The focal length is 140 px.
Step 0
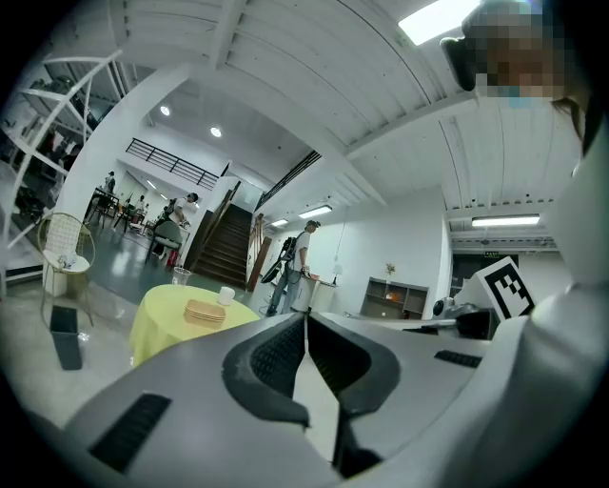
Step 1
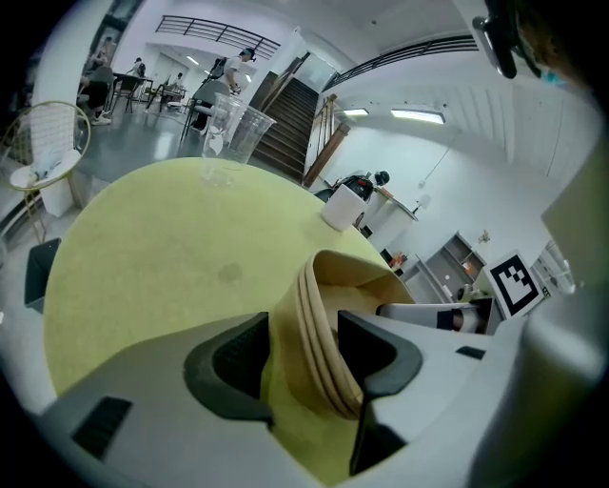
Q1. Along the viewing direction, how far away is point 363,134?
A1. 3.31 m

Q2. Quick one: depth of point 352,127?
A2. 3.82 m

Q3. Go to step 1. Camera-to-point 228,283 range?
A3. 0.11 m

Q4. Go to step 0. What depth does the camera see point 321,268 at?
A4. 3.24 m

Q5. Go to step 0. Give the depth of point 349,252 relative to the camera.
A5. 2.74 m

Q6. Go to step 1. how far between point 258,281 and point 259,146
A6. 2.71 m

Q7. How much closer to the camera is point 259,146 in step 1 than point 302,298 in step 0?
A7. 0.67 m

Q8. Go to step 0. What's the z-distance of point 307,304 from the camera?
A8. 2.80 m

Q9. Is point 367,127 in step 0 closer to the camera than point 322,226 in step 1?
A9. no

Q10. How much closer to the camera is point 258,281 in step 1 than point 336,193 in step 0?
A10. 2.79 m

